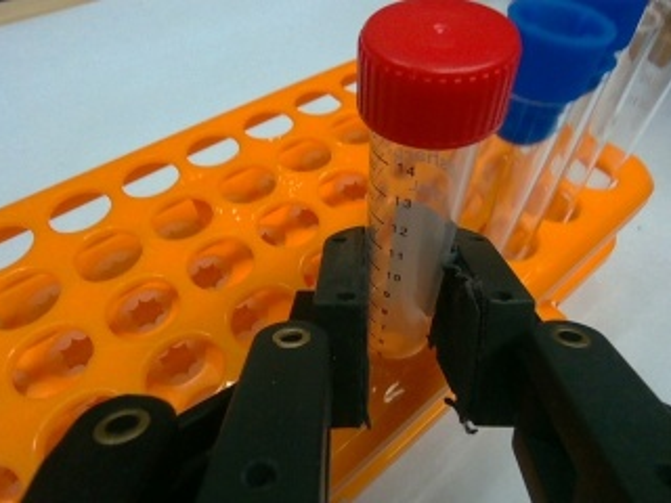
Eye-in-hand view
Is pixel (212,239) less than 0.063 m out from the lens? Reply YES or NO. NO
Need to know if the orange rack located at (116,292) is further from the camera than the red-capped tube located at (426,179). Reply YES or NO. YES
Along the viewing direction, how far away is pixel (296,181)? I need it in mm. 147 mm
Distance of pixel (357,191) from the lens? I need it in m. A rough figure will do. 0.15 m
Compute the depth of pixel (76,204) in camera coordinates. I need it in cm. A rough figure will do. 15 cm
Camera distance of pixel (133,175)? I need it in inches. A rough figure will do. 6 in
